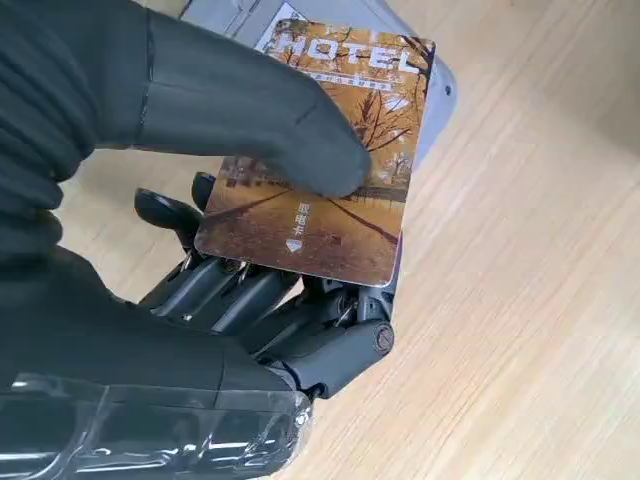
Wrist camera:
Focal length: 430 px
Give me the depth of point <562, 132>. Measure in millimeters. 274 mm
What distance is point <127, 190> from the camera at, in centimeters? 20.9 cm
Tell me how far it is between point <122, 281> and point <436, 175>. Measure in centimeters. 17.7 cm
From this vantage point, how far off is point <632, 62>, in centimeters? 27.8 cm
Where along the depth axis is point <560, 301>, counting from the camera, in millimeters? 302 mm
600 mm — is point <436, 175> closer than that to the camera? yep
